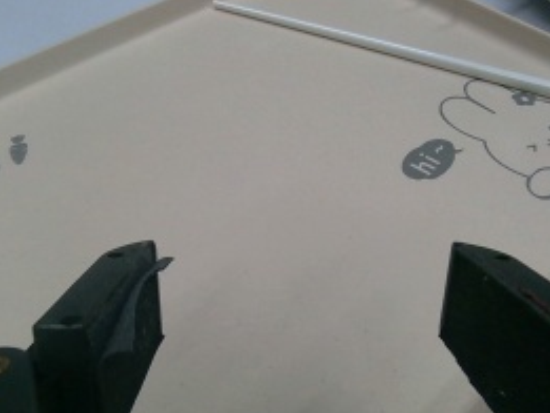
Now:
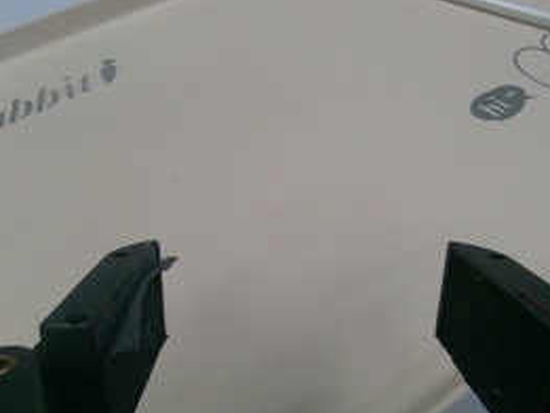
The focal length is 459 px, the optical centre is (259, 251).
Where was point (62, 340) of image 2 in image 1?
on the gripper
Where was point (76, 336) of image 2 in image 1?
on the gripper
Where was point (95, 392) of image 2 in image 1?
on the gripper
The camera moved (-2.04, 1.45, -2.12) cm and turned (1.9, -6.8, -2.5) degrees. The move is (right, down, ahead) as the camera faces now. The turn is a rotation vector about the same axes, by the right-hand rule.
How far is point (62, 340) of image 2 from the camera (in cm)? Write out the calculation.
In image 1: it moves with the camera, so can't triangulate
Estimated depth: about 6.9 cm
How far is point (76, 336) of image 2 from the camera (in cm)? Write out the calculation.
In image 1: it moves with the camera, so can't triangulate
Estimated depth: about 6.9 cm
